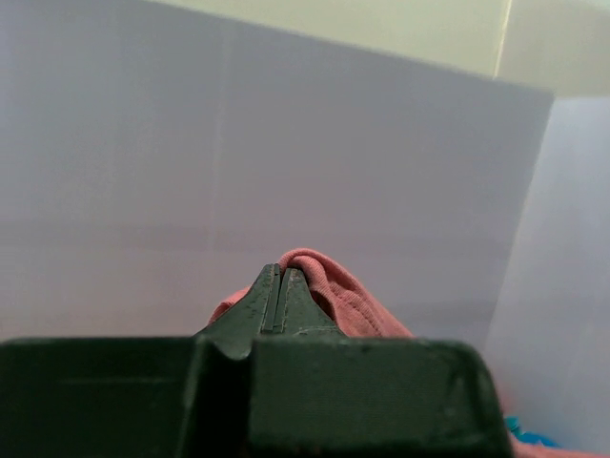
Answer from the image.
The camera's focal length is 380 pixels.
The nearer to the camera, of the spot at pixel (507, 45) and the spot at pixel (235, 173), is the spot at pixel (235, 173).
The distance from the camera to the spot at pixel (108, 156) comes out to 67.7 cm.
By my estimate, the spot at pixel (330, 136) is 79.1 cm from the camera.
The actual distance between the spot at pixel (602, 157) and the spot at pixel (479, 77) is close to 32.1 cm.
The 3D distance between the spot at pixel (570, 426) and the spot at pixel (108, 156) comes to 115.7 cm.
Measured from the camera, the spot at pixel (570, 426) is 86.1 cm away.
In this image, the depth of the spot at pixel (479, 77) is roughly 85.7 cm.
distance from the spot at pixel (330, 136) to the spot at pixel (507, 45) is roughly 54.0 cm
